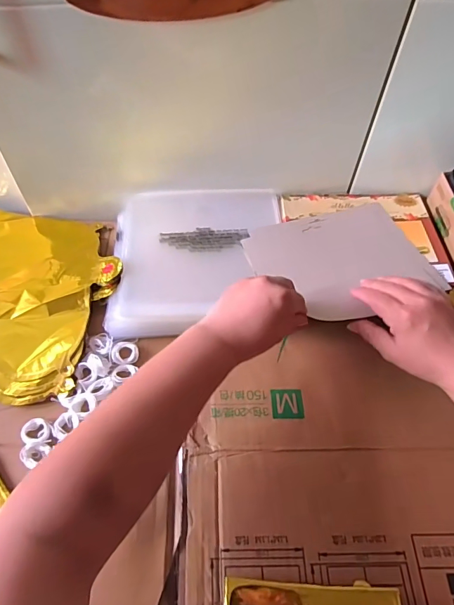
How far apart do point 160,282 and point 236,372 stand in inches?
5.56

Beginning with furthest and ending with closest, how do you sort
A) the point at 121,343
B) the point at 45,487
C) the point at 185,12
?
the point at 121,343 > the point at 185,12 > the point at 45,487

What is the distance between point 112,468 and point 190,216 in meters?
0.383

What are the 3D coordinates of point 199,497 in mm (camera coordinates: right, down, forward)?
(-27, 187, 396)

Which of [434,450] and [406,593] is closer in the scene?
[406,593]

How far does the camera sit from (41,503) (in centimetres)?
23.1

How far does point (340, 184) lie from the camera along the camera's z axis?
0.682 m

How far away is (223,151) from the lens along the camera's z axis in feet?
2.329

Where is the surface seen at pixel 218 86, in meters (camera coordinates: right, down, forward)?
(-0.014, -0.343, 0.670)

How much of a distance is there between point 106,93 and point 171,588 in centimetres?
63.4

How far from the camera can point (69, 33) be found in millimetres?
559

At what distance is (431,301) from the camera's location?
0.411m

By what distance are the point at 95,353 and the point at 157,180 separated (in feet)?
1.101

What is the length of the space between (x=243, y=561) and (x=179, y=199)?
450 mm

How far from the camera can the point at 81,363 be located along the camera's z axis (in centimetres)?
45.5

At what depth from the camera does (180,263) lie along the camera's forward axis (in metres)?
0.525

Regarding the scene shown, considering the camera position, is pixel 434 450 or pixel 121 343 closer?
pixel 434 450

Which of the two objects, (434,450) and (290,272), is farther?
(290,272)

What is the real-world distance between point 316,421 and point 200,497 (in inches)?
5.57

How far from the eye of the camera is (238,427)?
433mm

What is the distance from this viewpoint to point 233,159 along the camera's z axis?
714mm

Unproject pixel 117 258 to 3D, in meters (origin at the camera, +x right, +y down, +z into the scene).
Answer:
(-0.141, -0.056, 0.532)

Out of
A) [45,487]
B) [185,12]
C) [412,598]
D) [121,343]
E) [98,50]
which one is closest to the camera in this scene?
[45,487]
